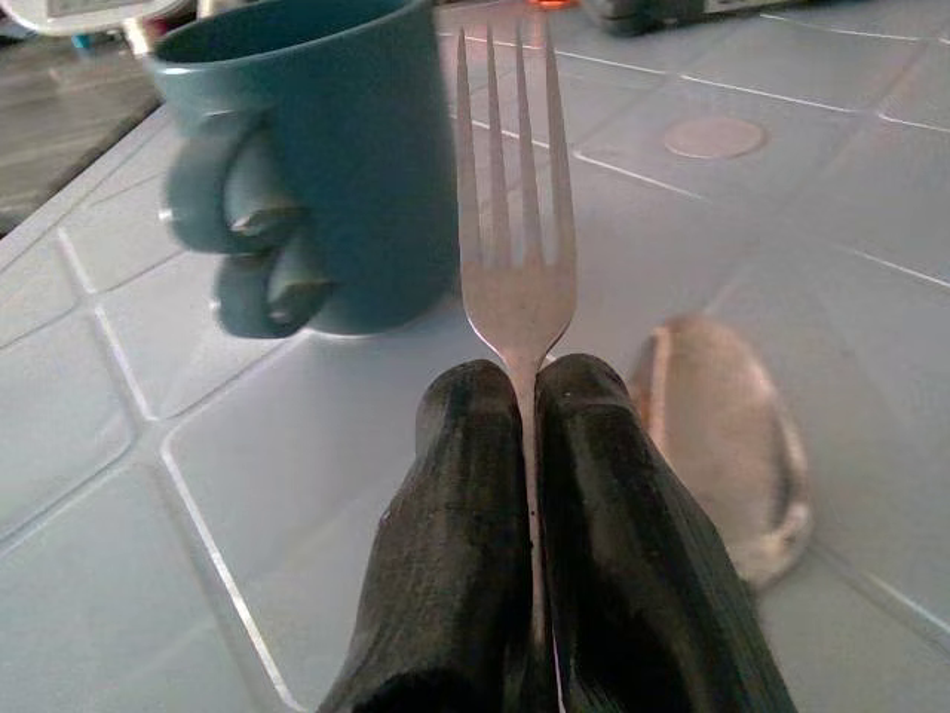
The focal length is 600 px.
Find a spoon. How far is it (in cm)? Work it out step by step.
Location: (726, 438)
Opposite edges: (658, 327), (803, 547)
Apparent size = sqrt((803 - 658)^2 + (547 - 327)^2) = 263 px
True size: about 5.5 cm
Depth = focal length * true size / apparent size = 600 * 5.5 / 263 = 12.5 cm
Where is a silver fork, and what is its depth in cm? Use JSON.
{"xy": [518, 302], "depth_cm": 11.6}
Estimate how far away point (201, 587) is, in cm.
13.7
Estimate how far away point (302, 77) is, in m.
0.14
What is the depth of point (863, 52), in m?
0.32
